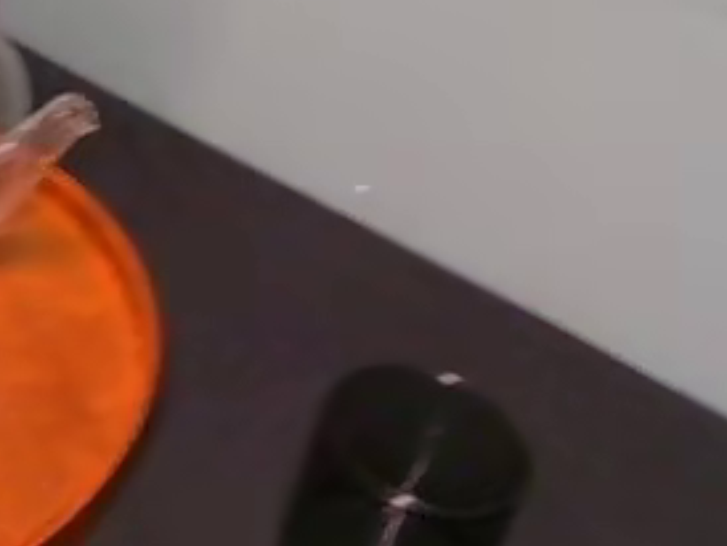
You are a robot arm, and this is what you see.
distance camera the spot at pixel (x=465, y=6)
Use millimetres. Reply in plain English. In this image, the depth of the spot at pixel (x=465, y=6) is roughly 488 millimetres.
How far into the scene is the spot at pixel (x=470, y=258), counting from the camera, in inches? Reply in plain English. The range from the camera to the spot at pixel (x=470, y=258) is 20.9 inches.
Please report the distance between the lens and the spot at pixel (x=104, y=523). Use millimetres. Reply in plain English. In this image, the depth of the spot at pixel (x=104, y=523) is roughly 324 millimetres.
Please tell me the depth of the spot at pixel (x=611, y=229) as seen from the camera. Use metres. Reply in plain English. From where the picture was taken, the spot at pixel (x=611, y=229) is about 0.492 metres away.
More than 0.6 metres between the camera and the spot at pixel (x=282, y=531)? No
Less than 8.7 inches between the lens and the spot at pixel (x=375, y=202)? No
